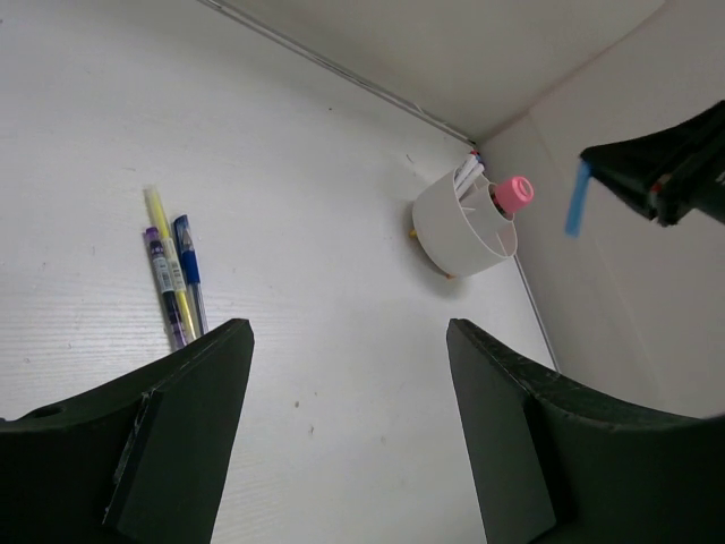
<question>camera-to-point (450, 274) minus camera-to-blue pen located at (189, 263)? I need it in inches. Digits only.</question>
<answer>11.5</answer>
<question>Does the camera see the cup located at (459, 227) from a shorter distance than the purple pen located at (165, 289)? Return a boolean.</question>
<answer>False</answer>
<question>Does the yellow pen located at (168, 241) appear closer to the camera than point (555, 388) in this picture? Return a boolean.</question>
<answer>False</answer>
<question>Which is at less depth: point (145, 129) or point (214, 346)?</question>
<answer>point (214, 346)</answer>
